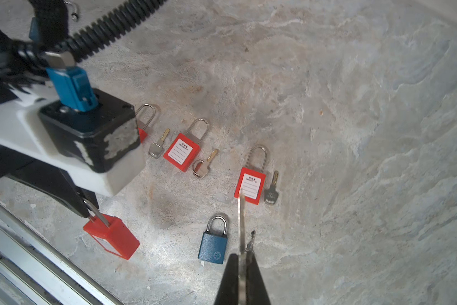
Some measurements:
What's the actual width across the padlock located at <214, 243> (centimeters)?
4
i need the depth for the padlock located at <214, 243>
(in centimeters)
28
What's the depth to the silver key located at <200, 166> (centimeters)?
31
